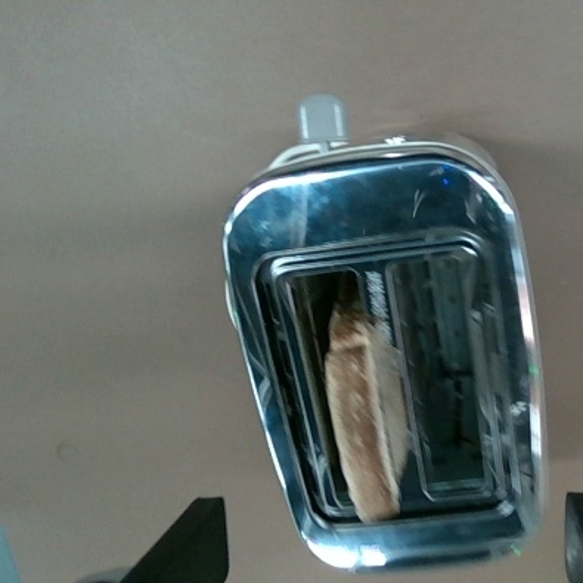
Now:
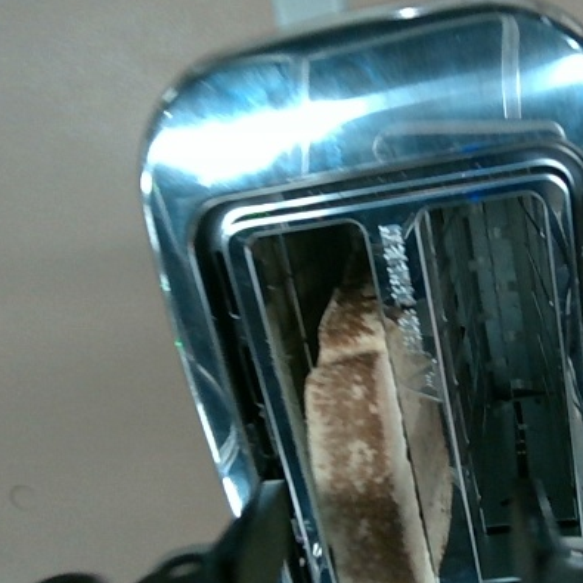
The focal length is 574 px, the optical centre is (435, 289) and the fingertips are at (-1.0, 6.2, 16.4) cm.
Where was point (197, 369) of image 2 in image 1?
[250, 353]
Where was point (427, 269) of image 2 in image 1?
[394, 296]
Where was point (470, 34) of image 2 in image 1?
[420, 170]
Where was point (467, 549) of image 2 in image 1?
[417, 469]
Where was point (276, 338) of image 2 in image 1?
[301, 335]
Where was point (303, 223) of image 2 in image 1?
[321, 269]
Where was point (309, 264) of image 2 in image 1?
[317, 286]
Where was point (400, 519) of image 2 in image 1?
[378, 437]
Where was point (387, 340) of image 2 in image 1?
[370, 338]
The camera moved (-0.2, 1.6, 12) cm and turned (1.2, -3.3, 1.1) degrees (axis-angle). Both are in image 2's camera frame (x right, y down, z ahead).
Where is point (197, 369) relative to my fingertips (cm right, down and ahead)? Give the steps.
In image 1: (250, 353)
Lens distortion: small
Without the rotation = (250, 353) rotated by (-1.2, 3.3, -1.1) degrees = (287, 367)
Disparity in x = 287 − 197 = 90 px
Pixels from centre = 287 − 435 = -148 px
Depth = (focal length × move right − pixels from centre × move ahead) ÷ disparity = (574 × (-0.2) − (-148) × 12) ÷ 90 = (-114.8 − (-1776)) ÷ 90 = 1661.2 ÷ 90 = 18.5 cm
Right of the camera = (x − centre x) × depth ÷ focal length = (197 − 435) × 18.5 ÷ 574 = -7.7 cm
Down from the camera = (y − centre y) × depth ÷ focal length = (369 − 289) × 18.5 ÷ 574 = 2.6 cm
Offset = (right, down, depth) − fingertips = (-7.7, 2.6, 18.5) − (-1.0, 6.2, 16.4) = (-6.7, -3.6, 2.1) cm
Would closing now pinch that exact spot? no
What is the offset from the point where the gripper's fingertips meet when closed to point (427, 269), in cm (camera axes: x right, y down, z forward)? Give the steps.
In image 1: (394, 296)
Lens distortion: small
Without the rotation = (394, 296) rotated by (-1.2, 3.3, -1.1) degrees = (427, 308)
Disparity in y = 308 − 269 = 39 px
Pixels from centre = 308 − 289 = 19 px
Depth = (focal length × move down − pixels from centre × move ahead) ÷ disparity = (574 × 1.6 − 19 × 12) ÷ 39 = (918.4 − 228) ÷ 39 = 690.4 ÷ 39 = 17.7 cm
Right of the camera = (x − centre x) × depth ÷ focal length = (427 − 435) × 17.7 ÷ 574 = -0.2 cm
Down from the camera = (y − centre y) × depth ÷ focal length = (269 − 289) × 17.7 ÷ 574 = -0.6 cm
Offset = (right, down, depth) − fingertips = (-0.2, -0.6, 17.7) − (-1.0, 6.2, 16.4) = (0.8, -6.8, 1.3) cm
Would closing now pinch that exact spot? no
